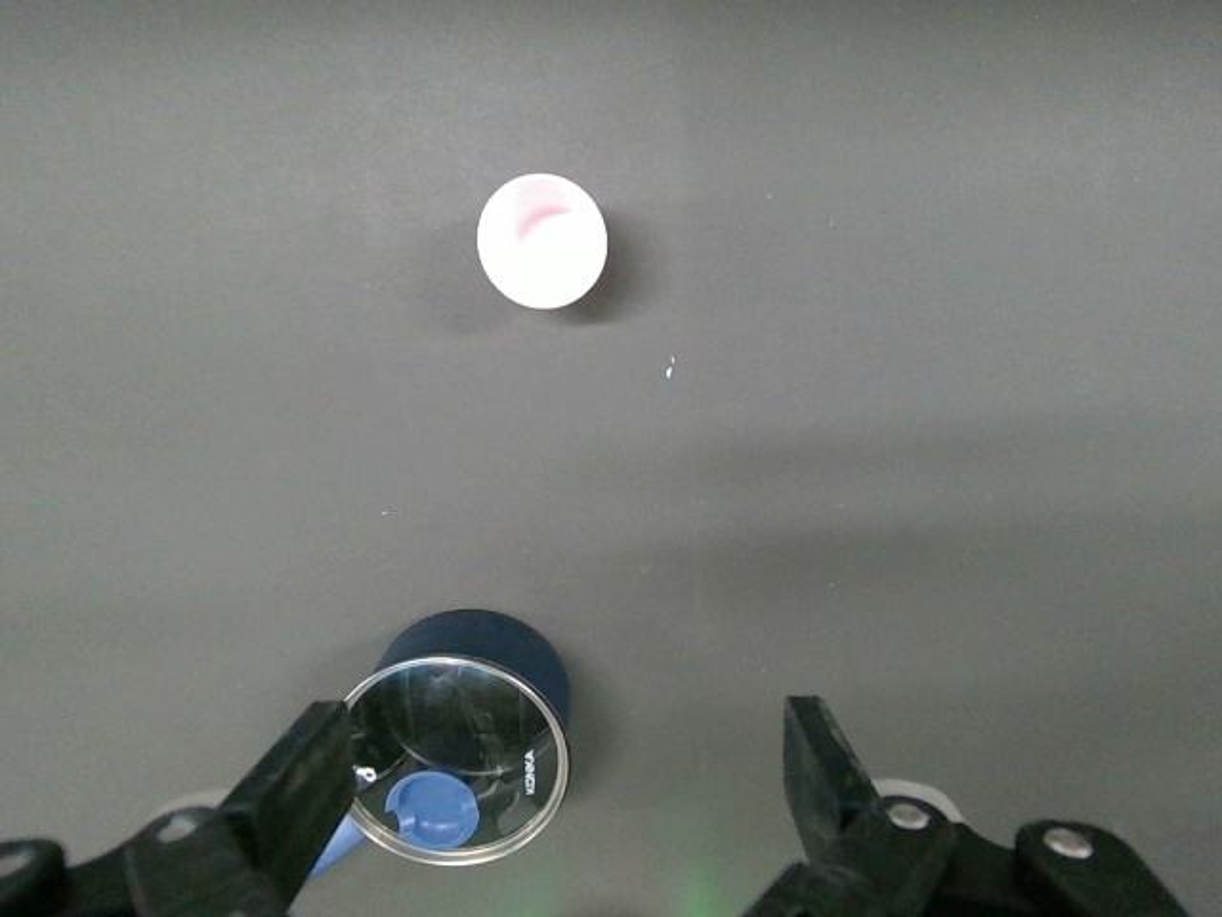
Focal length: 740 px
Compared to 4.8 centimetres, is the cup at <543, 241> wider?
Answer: yes
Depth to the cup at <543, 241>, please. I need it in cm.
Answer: 47.7 centimetres
